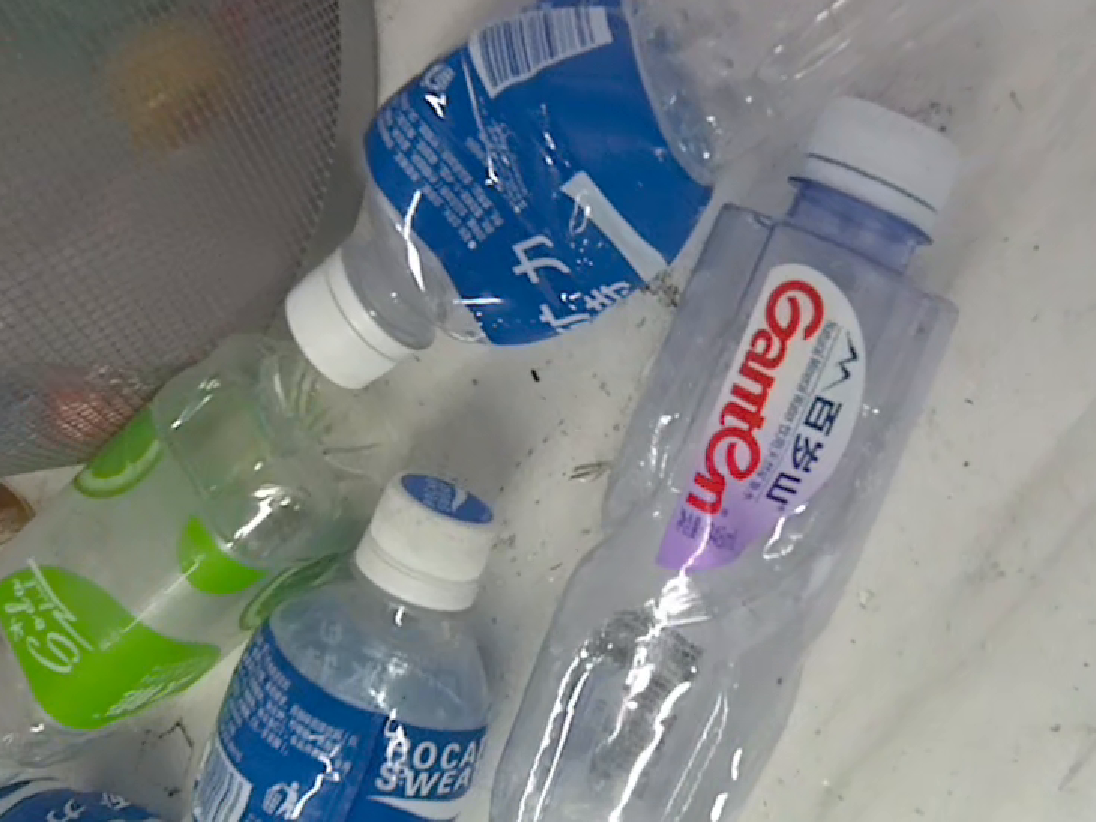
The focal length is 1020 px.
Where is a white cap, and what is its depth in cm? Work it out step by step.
Pixel: (885, 160)
Endpoints: (815, 131), (951, 191)
Size in the image = sqrt((951 - 815)^2 + (191 - 131)^2) = 149 px
Actual size: about 3.0 cm
Distance from the camera = focal length * actual size / size in the image = 1020 * 3.0 / 149 = 20.5 cm
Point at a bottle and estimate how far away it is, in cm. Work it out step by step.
Pixel: (803, 347)
Endpoints: (609, 483), (845, 578)
Size in the image = sqrt((845 - 609)^2 + (578 - 483)^2) = 254 px
Actual size: about 5.4 cm
Distance from the camera = focal length * actual size / size in the image = 1020 * 5.4 / 254 = 21.7 cm
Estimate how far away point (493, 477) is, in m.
0.284
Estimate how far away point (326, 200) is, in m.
0.287
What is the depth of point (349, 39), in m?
0.290
